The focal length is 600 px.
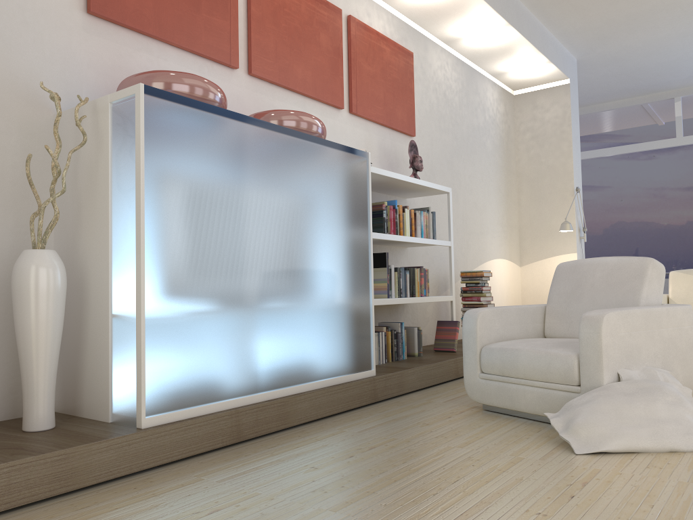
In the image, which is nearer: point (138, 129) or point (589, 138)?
point (138, 129)

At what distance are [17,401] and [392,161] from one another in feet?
11.7

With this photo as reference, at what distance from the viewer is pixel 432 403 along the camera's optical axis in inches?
143

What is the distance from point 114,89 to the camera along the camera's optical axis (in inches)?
123

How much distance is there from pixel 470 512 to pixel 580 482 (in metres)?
0.52

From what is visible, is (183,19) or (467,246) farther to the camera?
(467,246)

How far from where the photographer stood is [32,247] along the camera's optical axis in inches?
97.4

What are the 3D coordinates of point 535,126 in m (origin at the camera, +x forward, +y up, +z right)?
(7.62, 1.70, 2.40)

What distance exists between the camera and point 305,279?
3225 millimetres

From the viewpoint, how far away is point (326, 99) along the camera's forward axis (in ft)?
14.8

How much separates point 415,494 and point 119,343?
1342 millimetres

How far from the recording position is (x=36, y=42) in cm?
280

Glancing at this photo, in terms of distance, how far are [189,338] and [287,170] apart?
1.05 meters

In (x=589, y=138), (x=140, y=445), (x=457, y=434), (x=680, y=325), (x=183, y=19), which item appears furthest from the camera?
(x=589, y=138)

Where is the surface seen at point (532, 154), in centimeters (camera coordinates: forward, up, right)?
(763, 134, 237)

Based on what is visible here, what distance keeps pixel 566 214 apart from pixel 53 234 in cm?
612

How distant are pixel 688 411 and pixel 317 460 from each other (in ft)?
5.33

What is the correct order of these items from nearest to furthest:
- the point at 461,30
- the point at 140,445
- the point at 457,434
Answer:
the point at 140,445 < the point at 457,434 < the point at 461,30

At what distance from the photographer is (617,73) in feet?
27.0

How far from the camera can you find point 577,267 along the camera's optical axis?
11.9 feet

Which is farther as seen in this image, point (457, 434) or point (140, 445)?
point (457, 434)

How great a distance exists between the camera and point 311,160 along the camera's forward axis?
3314 mm

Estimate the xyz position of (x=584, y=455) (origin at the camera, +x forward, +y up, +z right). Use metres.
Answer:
(2.46, -0.80, 0.97)
